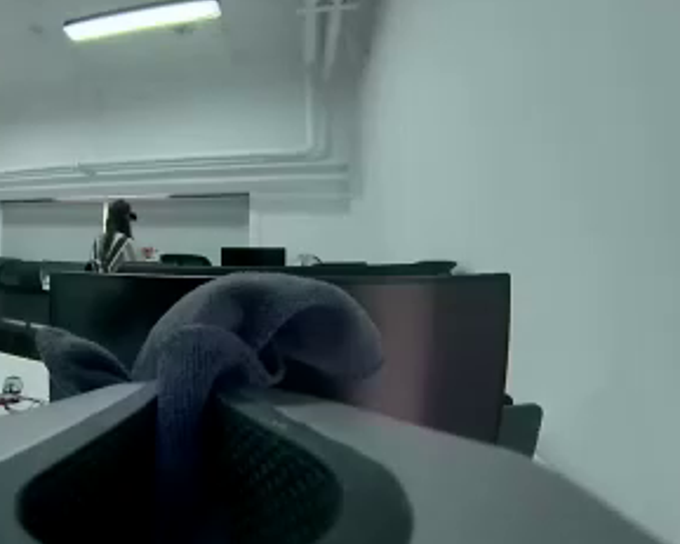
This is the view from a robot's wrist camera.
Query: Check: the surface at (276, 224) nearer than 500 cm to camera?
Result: yes
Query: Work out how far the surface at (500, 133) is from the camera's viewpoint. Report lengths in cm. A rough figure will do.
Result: It's roughly 117 cm from the lens.
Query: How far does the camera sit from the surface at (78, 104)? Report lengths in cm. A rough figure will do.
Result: Looks like 266 cm.
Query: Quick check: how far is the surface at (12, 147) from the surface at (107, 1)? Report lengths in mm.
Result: The distance is about 2121 mm.
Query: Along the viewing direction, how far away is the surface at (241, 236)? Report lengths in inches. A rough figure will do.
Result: 133 in or so.
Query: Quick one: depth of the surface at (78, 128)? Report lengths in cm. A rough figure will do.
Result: That's 270 cm.
